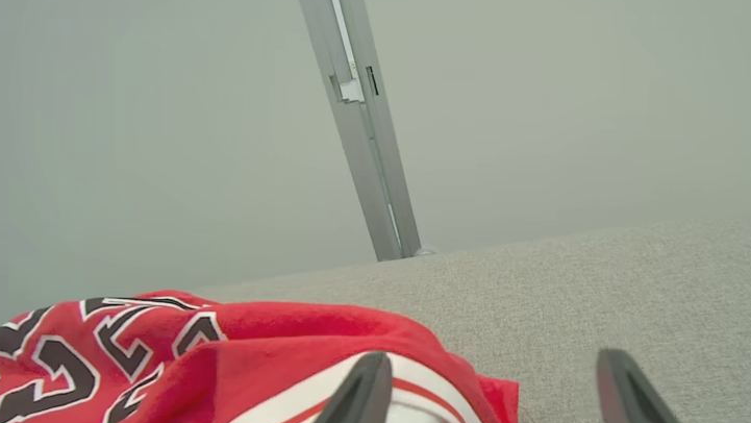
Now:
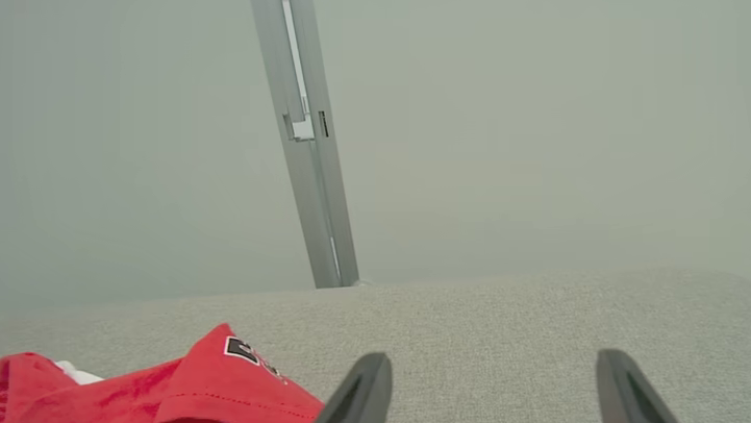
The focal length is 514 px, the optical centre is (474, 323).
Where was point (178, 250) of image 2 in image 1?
[236, 231]
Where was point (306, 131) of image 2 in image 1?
[355, 93]
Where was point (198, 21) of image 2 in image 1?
out of view
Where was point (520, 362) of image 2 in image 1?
[629, 334]
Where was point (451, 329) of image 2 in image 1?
[539, 299]
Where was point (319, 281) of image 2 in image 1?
[379, 251]
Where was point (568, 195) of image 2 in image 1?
[645, 135]
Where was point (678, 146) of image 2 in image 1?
out of view
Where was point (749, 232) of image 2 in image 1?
out of view
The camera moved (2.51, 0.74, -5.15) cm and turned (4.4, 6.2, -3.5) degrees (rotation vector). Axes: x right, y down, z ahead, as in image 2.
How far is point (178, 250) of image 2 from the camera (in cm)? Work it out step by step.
Match in image 1: (236, 231)
Lens distortion: small
With the camera's turn undone = (236, 231) rotated by (-4.4, -6.2, 3.5) degrees = (173, 250)
Shift in x = 173 − 178 = -5 px, too small to triangulate
Estimated depth ≈ 79.8 cm
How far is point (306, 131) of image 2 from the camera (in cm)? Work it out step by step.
Match in image 1: (355, 93)
Lens distortion: small
With the camera's turn undone = (355, 93) rotated by (-4.4, -6.2, 3.5) degrees = (313, 125)
Shift in x = 313 − 306 = 7 px, too small to triangulate
Estimated depth ≈ 73.3 cm
